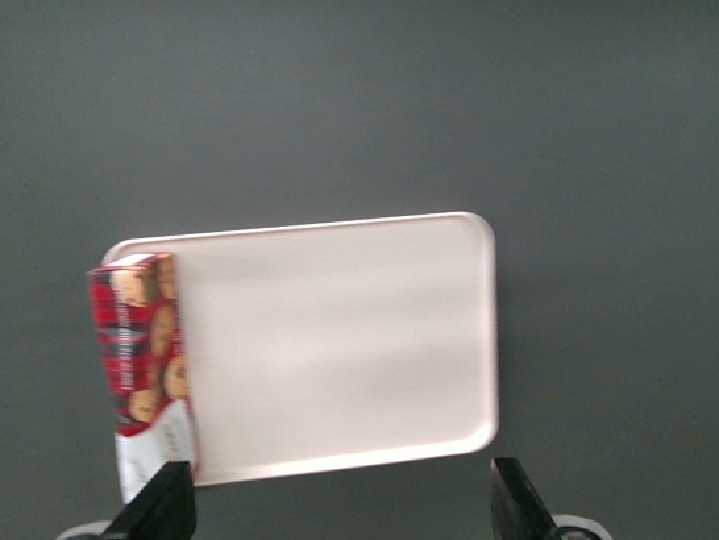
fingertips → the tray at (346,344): 13.4 inches
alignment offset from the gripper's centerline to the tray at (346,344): left 0.6 inches, down 1.9 inches
